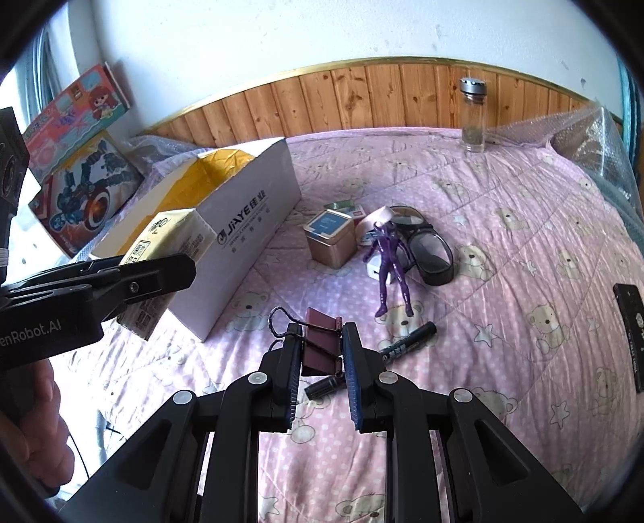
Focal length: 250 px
nearer of point (298, 418) and point (259, 163) - point (298, 418)
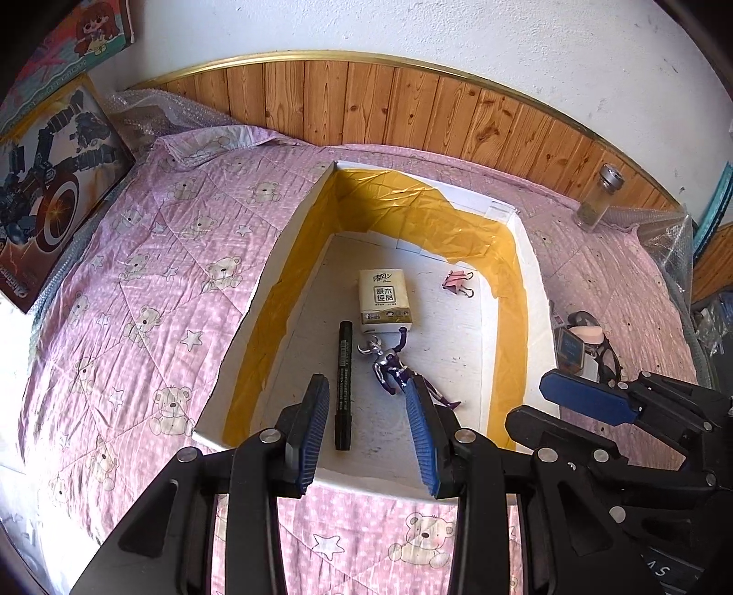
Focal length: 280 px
nearer of point (325, 520) and point (398, 322) - point (325, 520)
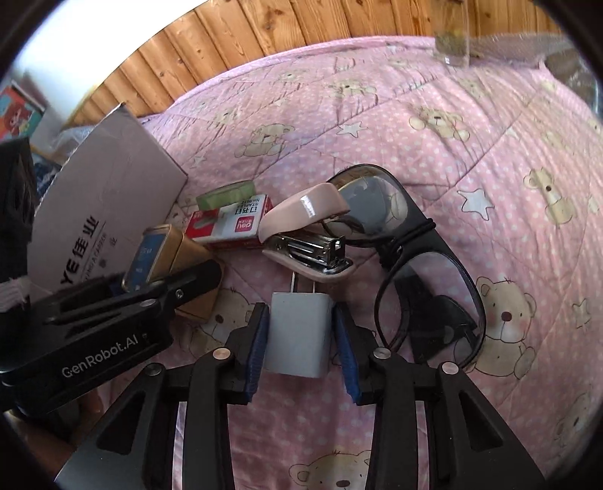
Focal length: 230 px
nearer of point (331, 371) and point (226, 143) - point (331, 371)
